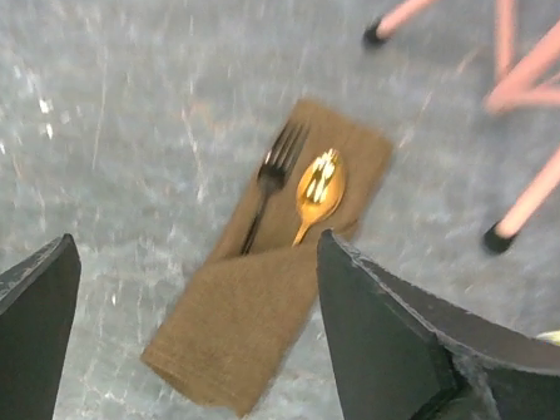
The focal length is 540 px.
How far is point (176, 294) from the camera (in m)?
0.419
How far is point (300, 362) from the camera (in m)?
0.400
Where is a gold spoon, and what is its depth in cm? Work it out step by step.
Position in the image: (317, 184)
Edges: (298, 196), (341, 199)
Span in pixels = √((341 - 298)² + (199 - 196)²) = 43 px
True span ≈ 3.4 cm
Distance from the camera = focal length · true span / span in pixels = 540 · 3.4 / 43 = 42.7 cm
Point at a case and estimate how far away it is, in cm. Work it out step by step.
Position in the image: (263, 291)
Edges: (188, 397), (357, 122)
Span in pixels = √((357 - 188)² + (397 - 122)²) = 323 px
True span ≈ 24.8 cm
Distance from the camera = focal length · true span / span in pixels = 540 · 24.8 / 323 = 41.5 cm
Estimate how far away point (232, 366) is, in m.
0.376
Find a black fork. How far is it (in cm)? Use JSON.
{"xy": [276, 176], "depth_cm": 43.0}
